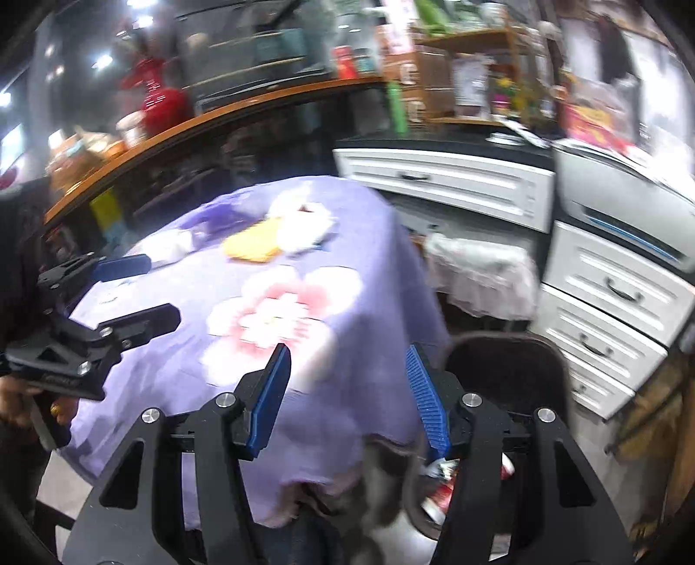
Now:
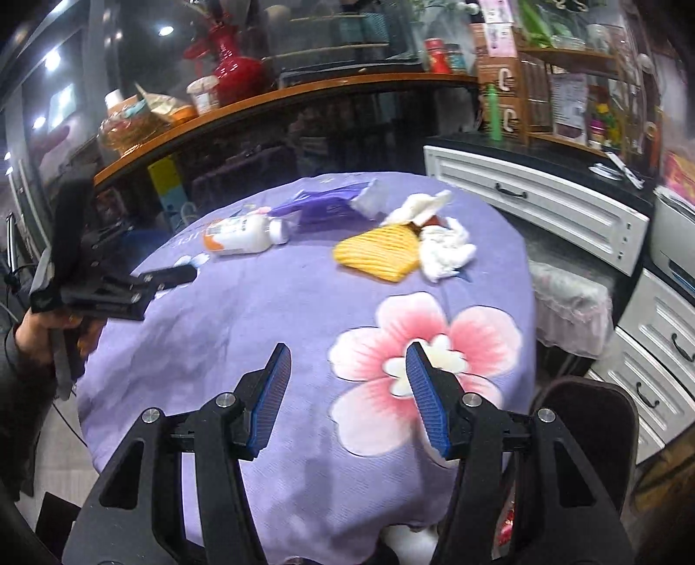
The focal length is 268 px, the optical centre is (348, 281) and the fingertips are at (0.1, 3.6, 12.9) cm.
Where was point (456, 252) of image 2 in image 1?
[312, 229]
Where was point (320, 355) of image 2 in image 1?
[201, 322]
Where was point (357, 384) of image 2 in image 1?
[220, 337]
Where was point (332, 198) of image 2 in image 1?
[221, 205]
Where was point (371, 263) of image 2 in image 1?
[247, 251]
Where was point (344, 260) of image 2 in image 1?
[229, 254]
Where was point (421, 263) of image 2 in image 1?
[278, 242]
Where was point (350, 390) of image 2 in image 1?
[215, 341]
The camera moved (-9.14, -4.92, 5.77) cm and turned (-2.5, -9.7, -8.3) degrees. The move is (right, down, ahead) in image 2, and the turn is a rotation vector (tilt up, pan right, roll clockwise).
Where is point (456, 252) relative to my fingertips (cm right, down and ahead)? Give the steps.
In image 1: (312, 229)
Lens distortion: too large to triangulate
Depth ≈ 26.1 cm
Right of the camera ≈ 11.3 cm
Down from the camera ≈ -3.0 cm
Offset = (right, down, depth) - fingertips = (11.3, -3.0, 26.1) - (0.1, 3.6, 12.9) = (11.2, -6.6, 13.2) cm
Between the fingers? no
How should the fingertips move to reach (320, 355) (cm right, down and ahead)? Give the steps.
In image 1: (201, 322)
Lens distortion: too large to triangulate
Depth ≈ 22.1 cm
Right of the camera ≈ -2.4 cm
Down from the camera ≈ 6.3 cm
Offset = (right, down, depth) - fingertips = (-2.4, 6.3, 22.1) - (0.1, 3.6, 12.9) = (-2.5, 2.7, 9.2) cm
Between the fingers? no
